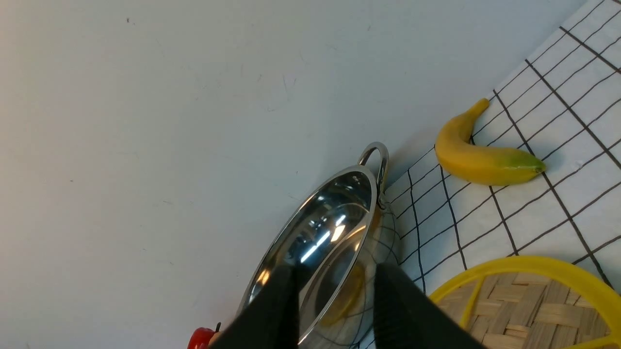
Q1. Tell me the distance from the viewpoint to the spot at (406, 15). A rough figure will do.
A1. 525mm.

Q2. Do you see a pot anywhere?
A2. Yes.

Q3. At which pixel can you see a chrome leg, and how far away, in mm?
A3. I can't spot any chrome leg.

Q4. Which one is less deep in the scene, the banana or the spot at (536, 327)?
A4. The spot at (536, 327).

